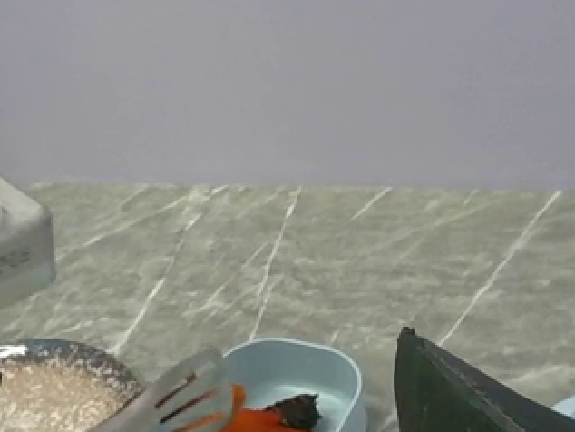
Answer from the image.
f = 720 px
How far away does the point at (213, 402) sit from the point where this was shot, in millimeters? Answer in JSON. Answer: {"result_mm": 340}
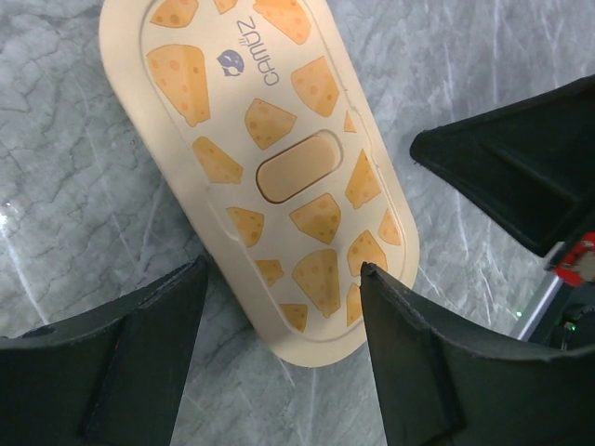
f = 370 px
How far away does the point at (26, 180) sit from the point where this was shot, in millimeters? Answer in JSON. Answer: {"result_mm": 124}
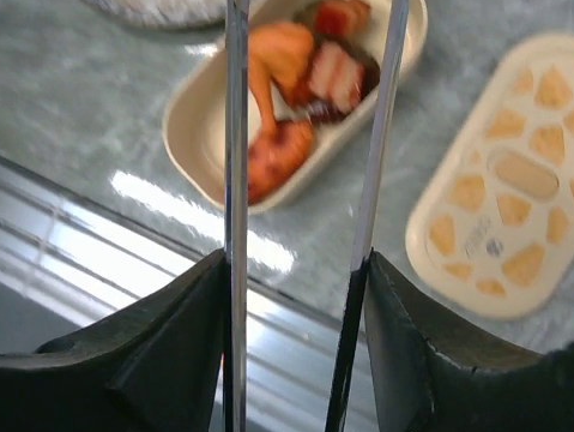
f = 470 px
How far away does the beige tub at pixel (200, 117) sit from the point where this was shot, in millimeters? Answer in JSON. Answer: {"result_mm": 346}
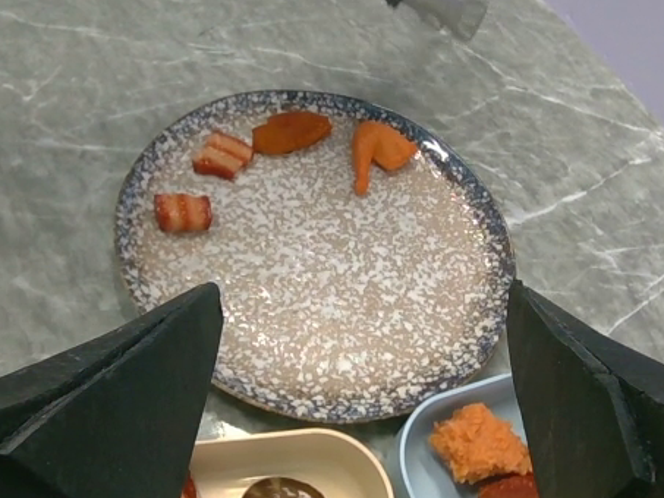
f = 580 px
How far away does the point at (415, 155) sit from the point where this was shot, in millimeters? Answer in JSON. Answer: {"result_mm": 467}
